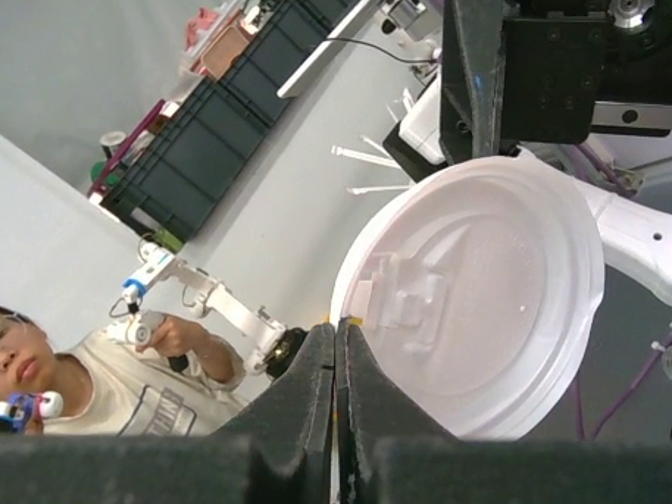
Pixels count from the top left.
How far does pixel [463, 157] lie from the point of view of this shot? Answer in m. About 0.2 m
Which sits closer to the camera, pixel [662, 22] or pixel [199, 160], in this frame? Pixel [662, 22]
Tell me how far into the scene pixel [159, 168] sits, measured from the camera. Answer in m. About 2.2 m
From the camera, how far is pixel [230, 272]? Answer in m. About 2.3 m
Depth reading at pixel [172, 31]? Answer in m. About 2.5 m
